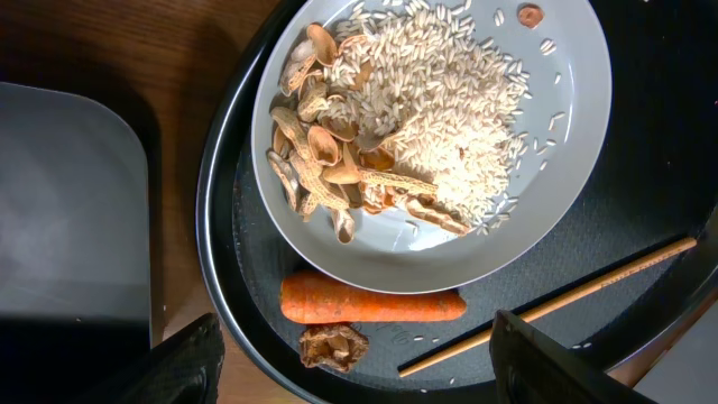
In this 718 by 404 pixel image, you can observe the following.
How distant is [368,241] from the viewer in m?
0.227

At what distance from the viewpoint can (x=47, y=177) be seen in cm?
18.6

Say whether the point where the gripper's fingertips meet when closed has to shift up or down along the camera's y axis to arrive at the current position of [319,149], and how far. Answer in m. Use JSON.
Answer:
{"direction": "up", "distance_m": 0.059}

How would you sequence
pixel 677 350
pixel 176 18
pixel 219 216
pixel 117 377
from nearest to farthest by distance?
pixel 117 377 < pixel 176 18 < pixel 219 216 < pixel 677 350

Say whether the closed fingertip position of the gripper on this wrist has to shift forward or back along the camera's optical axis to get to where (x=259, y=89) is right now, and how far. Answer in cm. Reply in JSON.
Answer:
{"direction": "forward", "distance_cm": 6.6}

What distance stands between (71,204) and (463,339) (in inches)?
10.88

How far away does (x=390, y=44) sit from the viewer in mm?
171

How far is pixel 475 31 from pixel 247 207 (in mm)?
149

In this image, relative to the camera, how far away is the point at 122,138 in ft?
0.600

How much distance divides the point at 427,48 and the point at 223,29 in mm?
97

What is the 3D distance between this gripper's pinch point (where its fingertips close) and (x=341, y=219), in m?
0.113

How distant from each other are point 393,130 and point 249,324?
5.83 inches

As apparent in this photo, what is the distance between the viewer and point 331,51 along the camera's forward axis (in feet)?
0.549

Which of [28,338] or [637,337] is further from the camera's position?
[637,337]

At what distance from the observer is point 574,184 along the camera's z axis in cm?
20.4

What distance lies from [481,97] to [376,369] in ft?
0.715

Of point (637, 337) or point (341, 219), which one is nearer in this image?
point (341, 219)

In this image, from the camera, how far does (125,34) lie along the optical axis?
16.4cm

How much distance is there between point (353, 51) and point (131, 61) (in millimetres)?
104

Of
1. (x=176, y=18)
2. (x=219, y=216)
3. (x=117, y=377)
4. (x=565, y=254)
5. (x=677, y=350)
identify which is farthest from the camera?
(x=677, y=350)

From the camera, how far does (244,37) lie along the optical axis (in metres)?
0.172

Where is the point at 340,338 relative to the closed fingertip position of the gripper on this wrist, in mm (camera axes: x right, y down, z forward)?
(-12, 55, 144)

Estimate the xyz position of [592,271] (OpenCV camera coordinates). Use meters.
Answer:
(0.175, 0.051, 0.272)

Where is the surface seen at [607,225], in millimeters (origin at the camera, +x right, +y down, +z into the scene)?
(174, 15, 253)

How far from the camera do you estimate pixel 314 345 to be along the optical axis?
23.8 centimetres

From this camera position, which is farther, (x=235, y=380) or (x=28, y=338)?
(x=235, y=380)

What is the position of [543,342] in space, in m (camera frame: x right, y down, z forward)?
(0.037, 0.028, 0.074)
